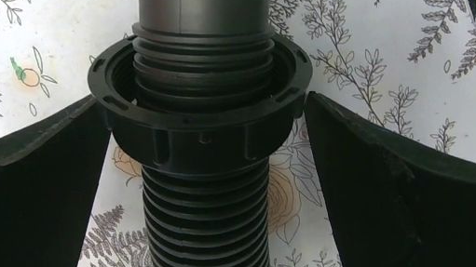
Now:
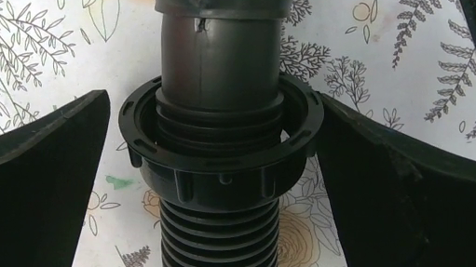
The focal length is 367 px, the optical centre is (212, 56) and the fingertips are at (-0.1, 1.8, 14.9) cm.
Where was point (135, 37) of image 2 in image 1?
out of view
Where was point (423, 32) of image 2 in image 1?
out of view
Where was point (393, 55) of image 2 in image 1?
out of view
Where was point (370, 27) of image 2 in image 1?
out of view
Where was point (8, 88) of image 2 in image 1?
out of view
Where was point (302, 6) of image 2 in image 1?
out of view
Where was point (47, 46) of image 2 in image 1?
out of view
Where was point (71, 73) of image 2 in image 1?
[28, 20]
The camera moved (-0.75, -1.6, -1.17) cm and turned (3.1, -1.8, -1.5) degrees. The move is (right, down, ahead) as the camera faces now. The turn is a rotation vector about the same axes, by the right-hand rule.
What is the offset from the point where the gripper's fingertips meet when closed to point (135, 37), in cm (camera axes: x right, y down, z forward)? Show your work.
In image 1: out of view, so can't triangulate
Estimated depth ≈ 16.1 cm
Right of the camera = (x − centre x) × depth / focal length = (135 − 212) × 16.1 / 367 = -3.4 cm
Down from the camera = (y − centre y) × depth / focal length = (37 − 56) × 16.1 / 367 = -0.8 cm
Offset = (right, down, depth) − fingertips = (-3.4, -0.8, 16.1) − (-0.1, 1.8, 14.9) = (-3.3, -2.6, 1.2) cm
Between the fingers? no
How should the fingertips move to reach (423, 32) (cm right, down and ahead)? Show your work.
In image 1: out of view, so can't triangulate
Estimated depth ≈ 15.2 cm
Right of the camera = (x − centre x) × depth / focal length = (423 − 212) × 15.2 / 367 = 8.7 cm
Down from the camera = (y − centre y) × depth / focal length = (32 − 56) × 15.2 / 367 = -1.0 cm
Offset = (right, down, depth) − fingertips = (8.7, -1.0, 15.2) − (-0.1, 1.8, 14.9) = (8.8, -2.8, 0.3) cm
Between the fingers? no
